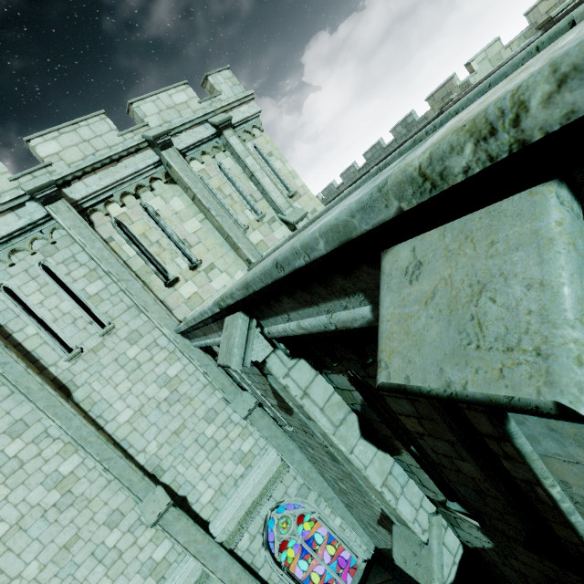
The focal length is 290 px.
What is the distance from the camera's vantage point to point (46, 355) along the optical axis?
299 inches

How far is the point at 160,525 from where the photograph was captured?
7.33 metres

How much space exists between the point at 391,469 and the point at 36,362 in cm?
864

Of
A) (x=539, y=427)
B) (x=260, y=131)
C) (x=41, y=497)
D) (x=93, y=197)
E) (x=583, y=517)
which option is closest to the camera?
(x=539, y=427)

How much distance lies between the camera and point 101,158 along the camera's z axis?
873 cm

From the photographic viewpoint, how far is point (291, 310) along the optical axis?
294 centimetres

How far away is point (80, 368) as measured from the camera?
310 inches

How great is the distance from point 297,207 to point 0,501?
466 inches

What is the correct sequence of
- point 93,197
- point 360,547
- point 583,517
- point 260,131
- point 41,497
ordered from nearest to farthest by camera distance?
point 583,517 < point 41,497 < point 93,197 < point 360,547 < point 260,131

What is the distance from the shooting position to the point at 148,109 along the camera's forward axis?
9.81 metres

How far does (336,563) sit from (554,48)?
1355 centimetres

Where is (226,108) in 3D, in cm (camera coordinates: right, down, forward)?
(-249, -701, 1112)

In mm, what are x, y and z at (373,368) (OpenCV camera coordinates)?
(854, 797, 3055)

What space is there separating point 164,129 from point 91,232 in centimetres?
394

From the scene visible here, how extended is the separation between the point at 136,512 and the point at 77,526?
4.19ft

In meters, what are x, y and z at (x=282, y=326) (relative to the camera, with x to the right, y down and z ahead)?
(-0.11, 0.39, 3.30)

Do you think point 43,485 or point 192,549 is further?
point 192,549

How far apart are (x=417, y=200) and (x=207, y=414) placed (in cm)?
923

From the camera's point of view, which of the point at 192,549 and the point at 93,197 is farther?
the point at 93,197

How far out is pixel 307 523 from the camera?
9.76m

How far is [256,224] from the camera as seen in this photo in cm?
1116

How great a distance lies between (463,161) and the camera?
98cm

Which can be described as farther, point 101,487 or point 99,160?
point 99,160
